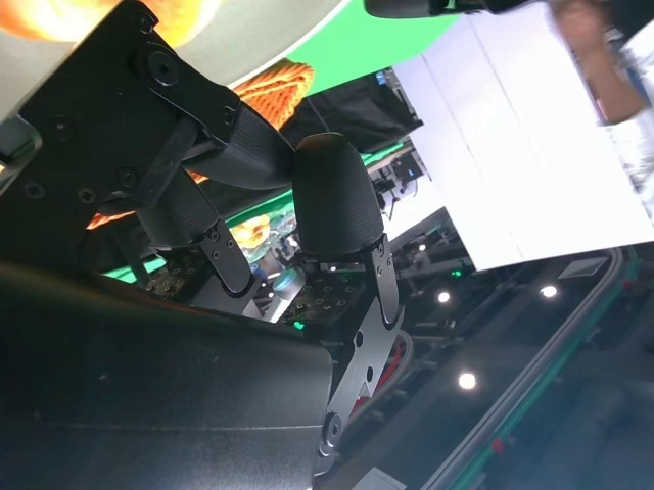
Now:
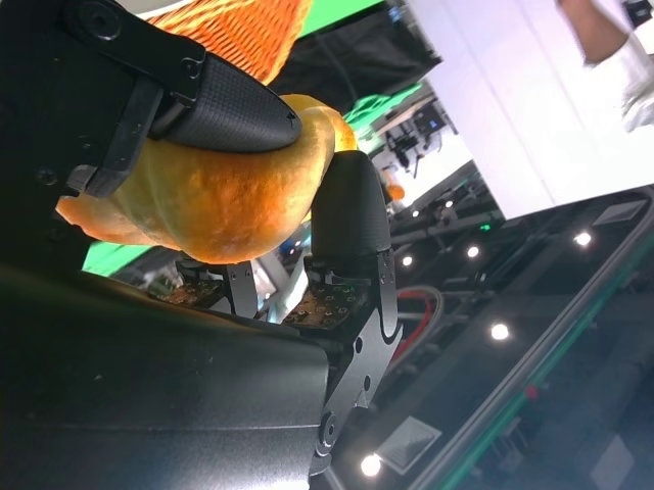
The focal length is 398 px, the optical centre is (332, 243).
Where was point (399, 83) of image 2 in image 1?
[380, 142]
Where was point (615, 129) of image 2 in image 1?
[580, 193]
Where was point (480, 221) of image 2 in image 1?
[451, 266]
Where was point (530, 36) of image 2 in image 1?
[504, 101]
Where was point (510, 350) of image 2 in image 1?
[477, 400]
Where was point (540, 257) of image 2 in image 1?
[508, 307]
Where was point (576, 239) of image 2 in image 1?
[543, 291]
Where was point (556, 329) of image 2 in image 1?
[523, 381]
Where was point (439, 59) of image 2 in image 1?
[420, 122]
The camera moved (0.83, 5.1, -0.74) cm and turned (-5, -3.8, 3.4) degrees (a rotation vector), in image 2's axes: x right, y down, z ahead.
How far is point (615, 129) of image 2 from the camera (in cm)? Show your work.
Same point in image 1: (580, 193)
Lens distortion: small
Without the rotation = (580, 193) rotated by (5, 3.8, -3.4) degrees = (618, 138)
Disparity in y = 138 - 129 = 9 px, too small to triangulate
Depth by eye ~ 196.7 cm
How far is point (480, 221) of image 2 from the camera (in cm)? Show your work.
Same point in image 1: (451, 266)
Lens distortion: small
Without the rotation = (451, 266) rotated by (5, 3.8, -3.4) degrees = (480, 223)
Disparity in y = 223 - 221 = 2 px, too small to triangulate
Depth by eye ~ 562.0 cm
